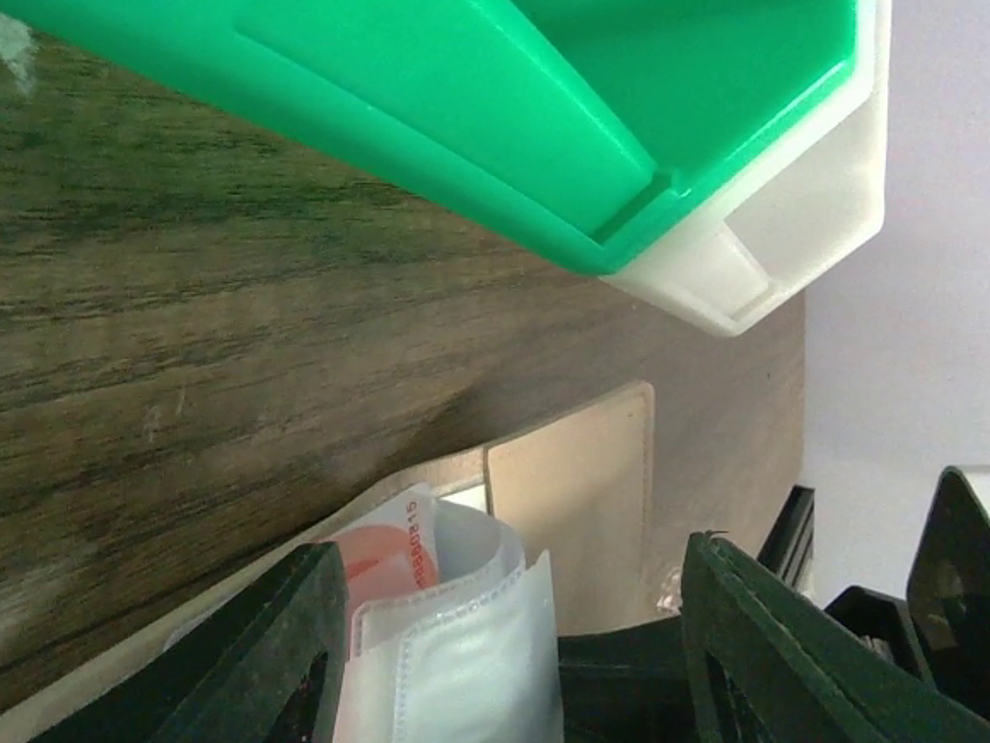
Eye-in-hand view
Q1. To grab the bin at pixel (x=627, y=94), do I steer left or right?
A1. right

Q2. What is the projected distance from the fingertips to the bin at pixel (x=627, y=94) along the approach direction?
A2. 3.2 inches

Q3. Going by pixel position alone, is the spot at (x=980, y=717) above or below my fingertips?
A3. below

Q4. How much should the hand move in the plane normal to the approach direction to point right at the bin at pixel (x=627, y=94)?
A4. 1.0 inches right, then 2.3 inches up

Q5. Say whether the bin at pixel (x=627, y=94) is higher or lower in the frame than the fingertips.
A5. higher

